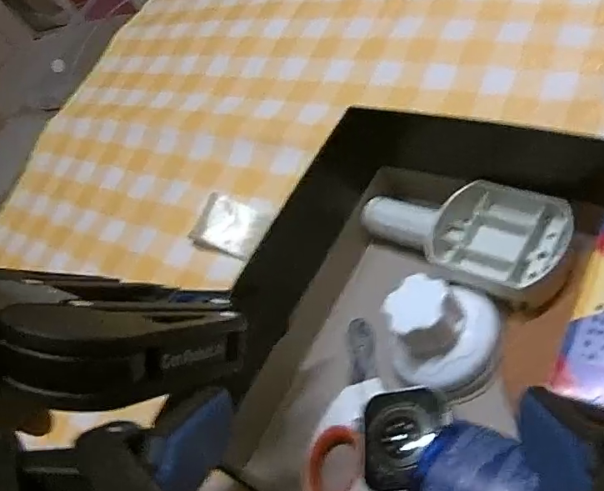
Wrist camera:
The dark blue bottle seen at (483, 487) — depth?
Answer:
181 mm
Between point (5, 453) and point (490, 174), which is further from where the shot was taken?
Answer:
point (490, 174)
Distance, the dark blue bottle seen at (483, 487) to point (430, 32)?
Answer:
302 mm
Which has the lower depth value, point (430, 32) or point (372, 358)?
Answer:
point (372, 358)
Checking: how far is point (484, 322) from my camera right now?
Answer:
250 mm
